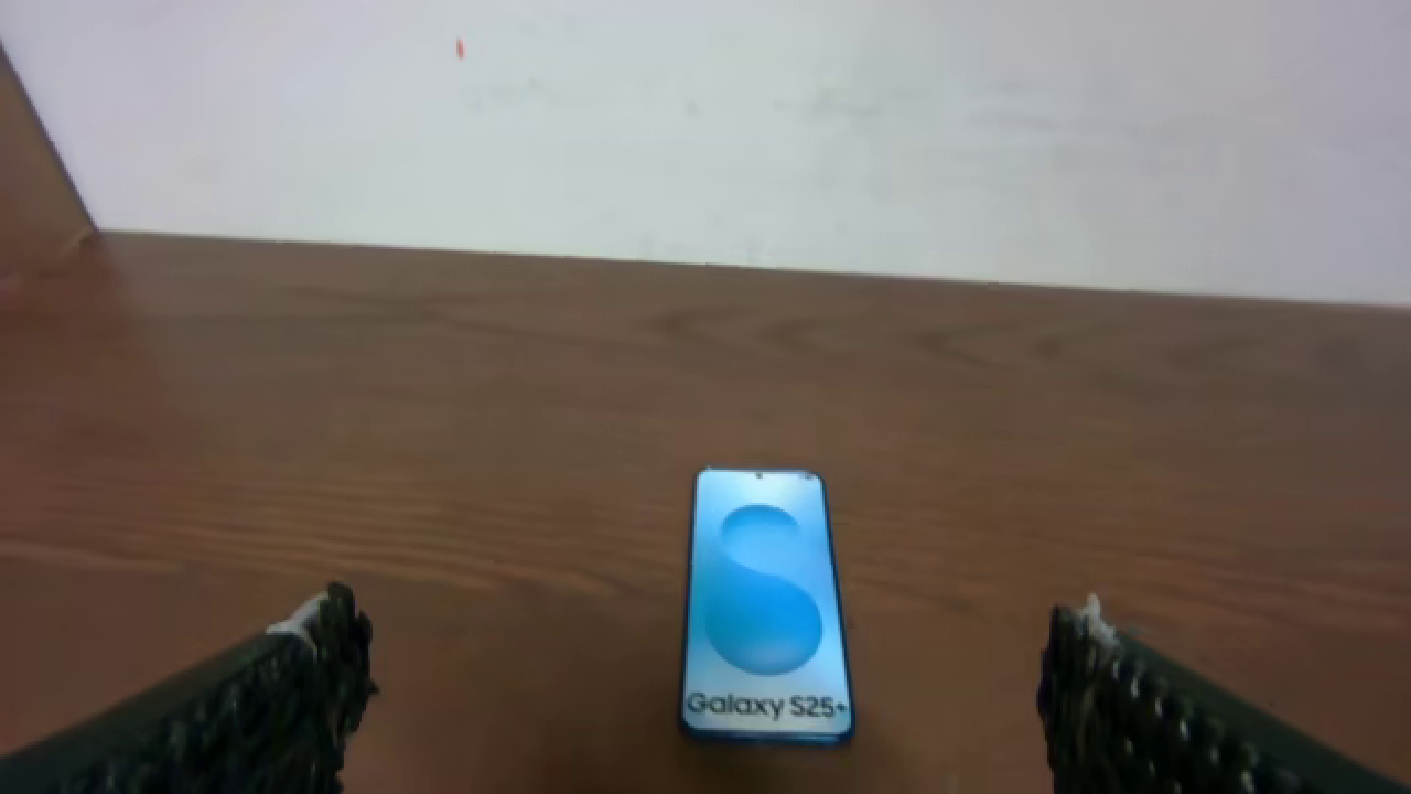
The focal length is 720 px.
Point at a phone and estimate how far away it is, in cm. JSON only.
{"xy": [766, 682], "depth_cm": 31.5}
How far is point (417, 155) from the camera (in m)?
0.577
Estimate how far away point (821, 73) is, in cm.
53.1
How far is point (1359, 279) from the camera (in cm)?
62.9
